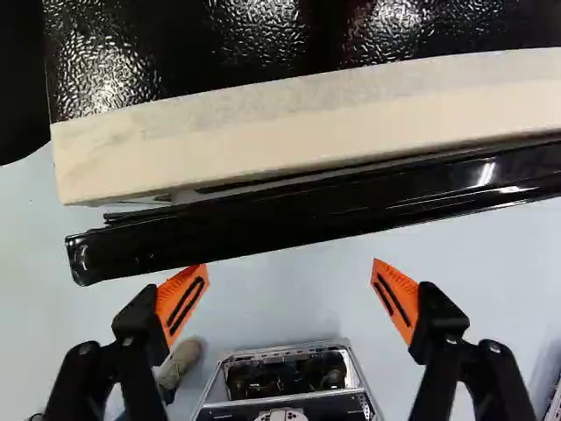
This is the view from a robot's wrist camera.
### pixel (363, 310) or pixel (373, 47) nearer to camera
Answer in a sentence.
Of pixel (363, 310) and pixel (373, 47), the camera is closer to pixel (373, 47).

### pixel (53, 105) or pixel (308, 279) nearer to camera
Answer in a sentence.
Of pixel (53, 105) and pixel (308, 279), the camera is closer to pixel (53, 105).

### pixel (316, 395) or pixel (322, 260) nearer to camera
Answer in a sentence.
Of pixel (316, 395) and pixel (322, 260), the camera is closer to pixel (316, 395).

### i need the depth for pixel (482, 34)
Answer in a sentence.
The estimated depth of pixel (482, 34) from the camera is 4.6 in.

